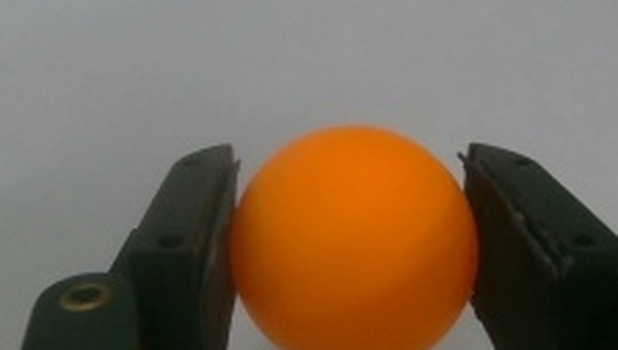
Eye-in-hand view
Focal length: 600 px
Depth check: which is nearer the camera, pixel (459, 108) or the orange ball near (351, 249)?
orange ball near (351, 249)
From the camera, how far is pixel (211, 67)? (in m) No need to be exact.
0.20
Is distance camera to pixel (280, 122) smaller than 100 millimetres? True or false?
False
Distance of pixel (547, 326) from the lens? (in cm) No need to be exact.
7
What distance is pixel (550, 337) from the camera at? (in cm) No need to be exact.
7
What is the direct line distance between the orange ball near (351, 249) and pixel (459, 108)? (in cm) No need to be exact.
14
